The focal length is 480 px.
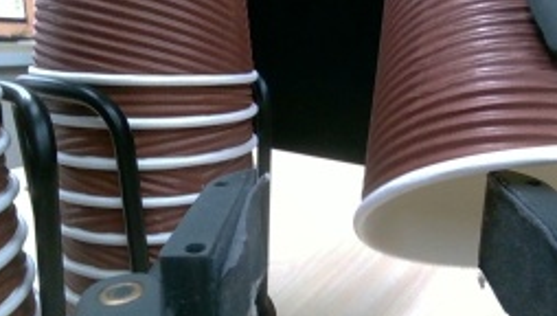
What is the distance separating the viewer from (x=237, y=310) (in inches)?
3.30

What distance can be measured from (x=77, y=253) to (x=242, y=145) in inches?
2.93

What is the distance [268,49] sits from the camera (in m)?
0.89

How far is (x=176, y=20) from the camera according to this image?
0.556 ft

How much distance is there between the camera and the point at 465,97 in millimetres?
115

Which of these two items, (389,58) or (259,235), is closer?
(259,235)

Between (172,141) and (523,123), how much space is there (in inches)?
4.56

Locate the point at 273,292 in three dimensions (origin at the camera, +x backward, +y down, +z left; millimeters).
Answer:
(-281, 80, 3)

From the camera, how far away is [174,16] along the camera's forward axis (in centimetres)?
16.9

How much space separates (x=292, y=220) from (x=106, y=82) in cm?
24.6

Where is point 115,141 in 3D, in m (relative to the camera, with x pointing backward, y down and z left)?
(-0.160, -0.005, 0.052)

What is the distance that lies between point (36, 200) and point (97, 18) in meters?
0.06

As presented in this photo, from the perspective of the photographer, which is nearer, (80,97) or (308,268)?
(80,97)

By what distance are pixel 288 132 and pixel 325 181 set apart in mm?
410

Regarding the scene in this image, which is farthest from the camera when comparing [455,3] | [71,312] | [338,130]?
[338,130]

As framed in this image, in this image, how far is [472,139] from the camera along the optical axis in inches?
4.03

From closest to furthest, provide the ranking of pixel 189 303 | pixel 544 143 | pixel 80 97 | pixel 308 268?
pixel 189 303 < pixel 544 143 < pixel 80 97 < pixel 308 268

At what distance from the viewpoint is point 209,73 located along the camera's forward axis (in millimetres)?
178

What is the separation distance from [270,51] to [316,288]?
66.8cm

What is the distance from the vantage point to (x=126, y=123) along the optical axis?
16.0 cm

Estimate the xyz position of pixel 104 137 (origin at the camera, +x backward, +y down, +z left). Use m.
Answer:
(-0.170, -0.007, 0.059)

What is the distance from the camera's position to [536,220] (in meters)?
0.08

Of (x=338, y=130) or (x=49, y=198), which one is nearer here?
(x=49, y=198)
